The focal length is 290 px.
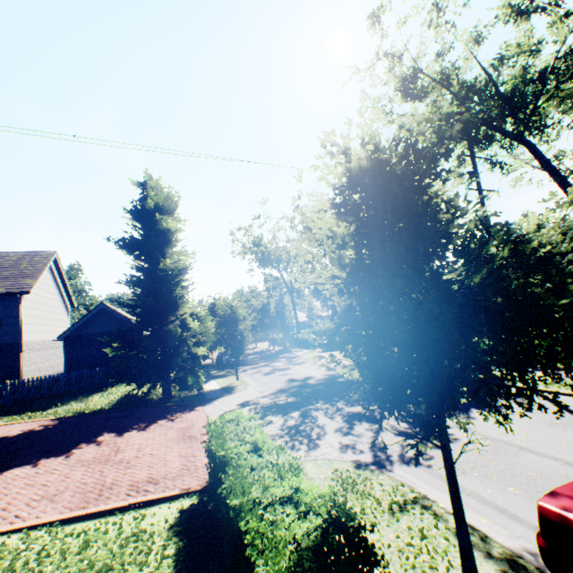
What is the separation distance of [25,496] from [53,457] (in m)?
2.60

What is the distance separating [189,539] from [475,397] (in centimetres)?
585

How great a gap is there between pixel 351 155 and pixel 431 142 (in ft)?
4.68

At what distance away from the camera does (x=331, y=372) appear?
67.9ft

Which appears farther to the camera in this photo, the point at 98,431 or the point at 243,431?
the point at 98,431

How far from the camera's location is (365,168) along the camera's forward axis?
429cm

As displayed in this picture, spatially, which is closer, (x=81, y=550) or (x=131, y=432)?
(x=81, y=550)

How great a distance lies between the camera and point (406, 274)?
412 cm

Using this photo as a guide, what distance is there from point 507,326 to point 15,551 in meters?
9.12

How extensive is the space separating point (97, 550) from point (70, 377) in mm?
16213

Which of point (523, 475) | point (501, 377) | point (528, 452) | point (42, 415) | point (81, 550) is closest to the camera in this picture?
point (501, 377)

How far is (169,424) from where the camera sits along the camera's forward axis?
1284 centimetres

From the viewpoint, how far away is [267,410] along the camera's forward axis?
1350 cm

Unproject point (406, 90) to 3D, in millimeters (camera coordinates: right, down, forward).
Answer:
(7585, -12323, 18047)

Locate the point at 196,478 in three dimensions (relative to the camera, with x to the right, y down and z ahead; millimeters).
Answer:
(-2527, 5394, 8047)

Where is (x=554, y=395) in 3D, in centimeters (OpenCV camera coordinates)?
(327, 133, 350)

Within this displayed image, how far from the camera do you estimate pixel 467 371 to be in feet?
12.3

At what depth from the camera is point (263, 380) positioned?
69.7 feet

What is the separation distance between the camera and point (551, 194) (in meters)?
4.02

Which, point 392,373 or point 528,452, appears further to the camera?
point 528,452

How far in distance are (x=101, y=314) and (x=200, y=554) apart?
2092 centimetres

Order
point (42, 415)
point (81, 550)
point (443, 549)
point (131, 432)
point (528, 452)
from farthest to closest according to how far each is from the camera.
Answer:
point (42, 415) → point (131, 432) → point (528, 452) → point (81, 550) → point (443, 549)

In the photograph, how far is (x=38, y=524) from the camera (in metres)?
6.13
